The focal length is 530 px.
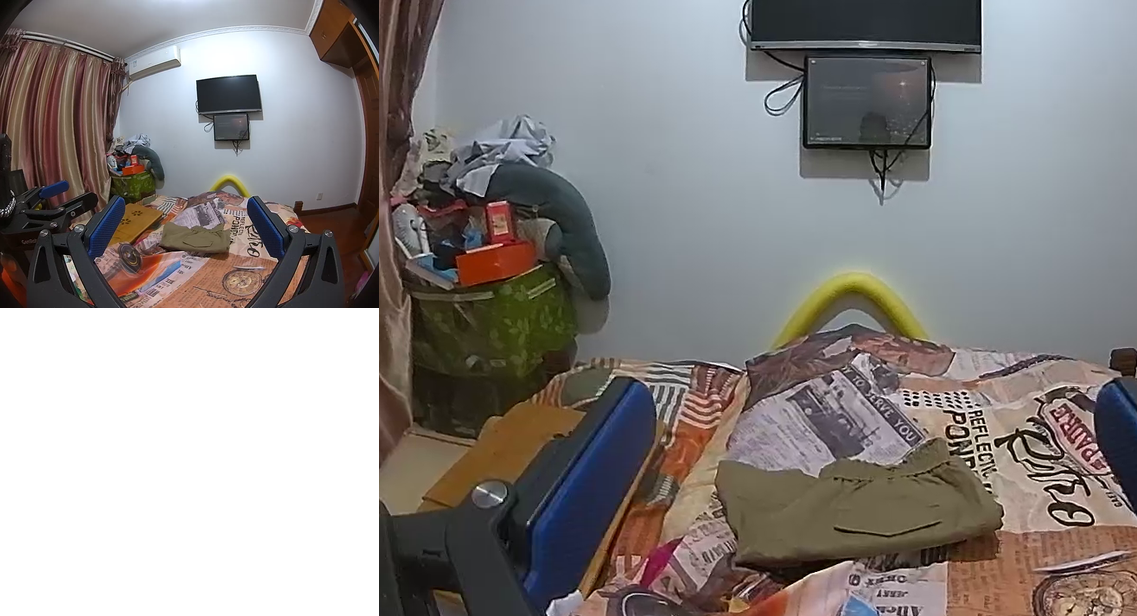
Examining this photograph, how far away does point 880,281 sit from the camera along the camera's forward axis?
1.711 m

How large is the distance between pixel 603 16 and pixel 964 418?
1.665 m

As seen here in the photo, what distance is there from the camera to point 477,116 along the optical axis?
1760 mm

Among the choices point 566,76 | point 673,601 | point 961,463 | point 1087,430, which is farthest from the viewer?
point 566,76

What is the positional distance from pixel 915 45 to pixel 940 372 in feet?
3.399

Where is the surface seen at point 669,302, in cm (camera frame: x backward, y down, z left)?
(-184.2, -1.3, 30.9)

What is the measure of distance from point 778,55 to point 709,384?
40.94 inches

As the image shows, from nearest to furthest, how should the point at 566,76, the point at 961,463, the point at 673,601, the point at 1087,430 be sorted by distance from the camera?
1. the point at 673,601
2. the point at 961,463
3. the point at 1087,430
4. the point at 566,76

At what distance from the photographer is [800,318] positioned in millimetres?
1758

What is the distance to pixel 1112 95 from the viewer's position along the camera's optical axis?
1.398 metres

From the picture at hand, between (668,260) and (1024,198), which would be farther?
(668,260)

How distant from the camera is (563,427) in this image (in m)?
0.943

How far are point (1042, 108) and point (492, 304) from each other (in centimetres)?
183.7

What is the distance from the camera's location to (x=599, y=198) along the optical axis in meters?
1.770

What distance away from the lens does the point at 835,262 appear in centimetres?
171.9

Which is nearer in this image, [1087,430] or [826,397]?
[1087,430]

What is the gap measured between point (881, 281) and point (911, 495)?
119.3cm

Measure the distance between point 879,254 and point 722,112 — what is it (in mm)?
694

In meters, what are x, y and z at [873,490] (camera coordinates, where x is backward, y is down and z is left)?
(-0.603, 0.223, -0.129)

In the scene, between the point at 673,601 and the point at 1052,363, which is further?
the point at 1052,363

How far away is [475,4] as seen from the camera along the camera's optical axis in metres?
1.645

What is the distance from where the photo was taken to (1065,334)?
168.4 centimetres

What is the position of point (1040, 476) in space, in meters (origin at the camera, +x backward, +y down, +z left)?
(-0.629, 0.245, -0.369)
